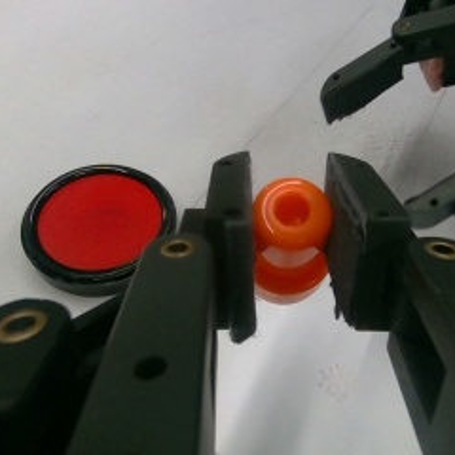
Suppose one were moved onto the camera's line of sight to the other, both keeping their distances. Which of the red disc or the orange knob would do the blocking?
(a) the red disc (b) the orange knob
b
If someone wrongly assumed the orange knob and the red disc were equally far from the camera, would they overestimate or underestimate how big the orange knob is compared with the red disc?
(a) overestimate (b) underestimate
a
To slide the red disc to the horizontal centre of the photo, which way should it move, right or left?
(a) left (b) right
b
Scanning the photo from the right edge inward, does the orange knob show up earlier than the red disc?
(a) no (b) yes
b
